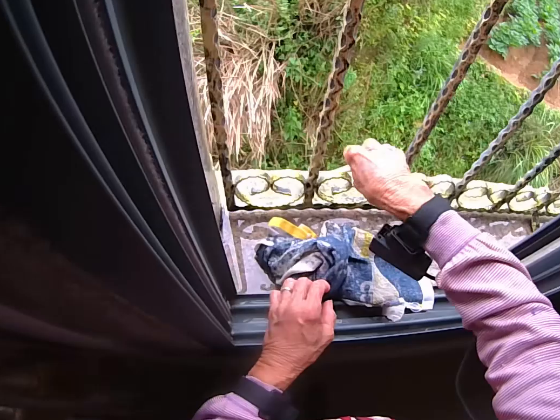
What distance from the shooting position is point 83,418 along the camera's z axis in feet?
1.604

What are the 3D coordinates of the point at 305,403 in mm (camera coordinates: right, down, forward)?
(90, 750, 1131)

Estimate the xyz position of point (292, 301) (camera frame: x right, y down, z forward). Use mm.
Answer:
(14, 105, 374)

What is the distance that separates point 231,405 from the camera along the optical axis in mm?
306

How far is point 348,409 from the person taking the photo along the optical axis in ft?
3.410

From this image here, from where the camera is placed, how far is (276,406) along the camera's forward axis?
0.324 meters

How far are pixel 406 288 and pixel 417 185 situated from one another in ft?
0.628

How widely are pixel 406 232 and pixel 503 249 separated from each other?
0.337 feet

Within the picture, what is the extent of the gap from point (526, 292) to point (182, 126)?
0.987 feet

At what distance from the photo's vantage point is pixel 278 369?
0.342 m

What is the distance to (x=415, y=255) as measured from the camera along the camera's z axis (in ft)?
1.088

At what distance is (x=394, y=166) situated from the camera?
354 mm

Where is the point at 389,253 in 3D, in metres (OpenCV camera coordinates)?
(0.118, 0.046, 0.342)

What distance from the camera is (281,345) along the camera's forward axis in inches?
13.92

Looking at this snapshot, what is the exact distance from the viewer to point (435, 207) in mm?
309
